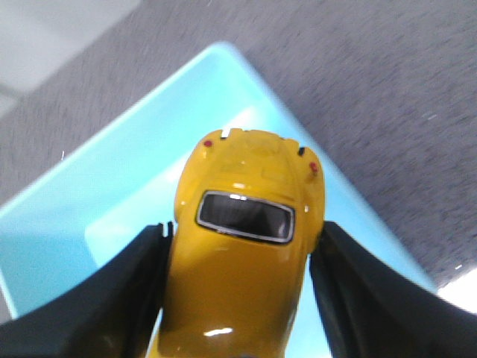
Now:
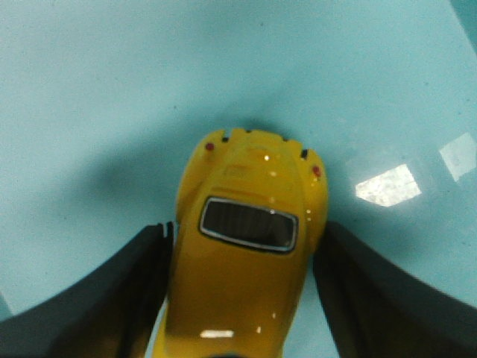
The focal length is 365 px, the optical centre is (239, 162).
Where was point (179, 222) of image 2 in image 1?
on the gripper
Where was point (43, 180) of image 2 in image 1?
hidden
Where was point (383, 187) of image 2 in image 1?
hidden
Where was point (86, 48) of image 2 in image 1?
hidden
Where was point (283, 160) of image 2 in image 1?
moved
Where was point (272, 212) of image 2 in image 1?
moved
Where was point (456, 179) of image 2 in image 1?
hidden
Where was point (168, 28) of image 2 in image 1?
hidden
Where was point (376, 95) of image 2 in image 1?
hidden
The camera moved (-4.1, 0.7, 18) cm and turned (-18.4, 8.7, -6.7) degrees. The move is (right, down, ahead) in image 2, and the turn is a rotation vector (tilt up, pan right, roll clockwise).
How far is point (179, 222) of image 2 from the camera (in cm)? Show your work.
In image 1: it moves with the camera, so can't triangulate
Depth ≈ 11.3 cm
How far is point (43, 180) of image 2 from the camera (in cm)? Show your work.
In image 1: hidden, so can't triangulate
Depth ≈ 16.1 cm
